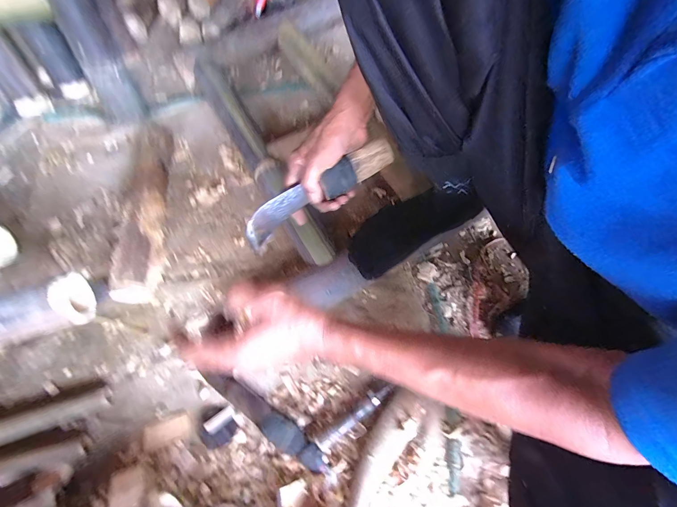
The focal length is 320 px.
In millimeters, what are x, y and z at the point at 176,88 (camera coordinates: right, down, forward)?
(-386, -393, 759)

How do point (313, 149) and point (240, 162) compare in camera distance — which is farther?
point (240, 162)

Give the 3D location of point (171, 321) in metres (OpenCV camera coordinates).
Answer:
(-0.291, 0.119, 0.556)

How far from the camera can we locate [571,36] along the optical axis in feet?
0.586

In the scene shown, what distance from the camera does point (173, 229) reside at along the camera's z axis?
24.95 inches

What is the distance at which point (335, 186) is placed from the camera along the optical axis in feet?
1.427

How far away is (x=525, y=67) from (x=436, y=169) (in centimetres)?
15.3

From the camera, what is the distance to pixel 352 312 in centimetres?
55.8

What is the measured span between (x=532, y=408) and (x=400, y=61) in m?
0.280

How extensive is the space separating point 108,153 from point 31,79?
9.96 inches

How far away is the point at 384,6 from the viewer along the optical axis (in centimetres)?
20.1

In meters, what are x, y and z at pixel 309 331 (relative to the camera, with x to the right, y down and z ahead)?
(-0.028, 0.076, 0.310)

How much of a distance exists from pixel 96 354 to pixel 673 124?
708 mm

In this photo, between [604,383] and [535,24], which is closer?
[535,24]

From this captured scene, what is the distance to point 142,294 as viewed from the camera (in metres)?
0.554

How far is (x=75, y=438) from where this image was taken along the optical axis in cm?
46.6

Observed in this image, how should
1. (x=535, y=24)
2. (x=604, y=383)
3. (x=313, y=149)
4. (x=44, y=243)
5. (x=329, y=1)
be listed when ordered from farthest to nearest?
1. (x=329, y=1)
2. (x=44, y=243)
3. (x=313, y=149)
4. (x=604, y=383)
5. (x=535, y=24)

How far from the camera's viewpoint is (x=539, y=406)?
0.236 m

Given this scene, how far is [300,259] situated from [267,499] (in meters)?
0.370

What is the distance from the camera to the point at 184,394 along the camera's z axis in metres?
0.509

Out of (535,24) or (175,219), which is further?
(175,219)

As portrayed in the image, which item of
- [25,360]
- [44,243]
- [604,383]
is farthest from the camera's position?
[44,243]

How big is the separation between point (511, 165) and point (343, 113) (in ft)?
0.653
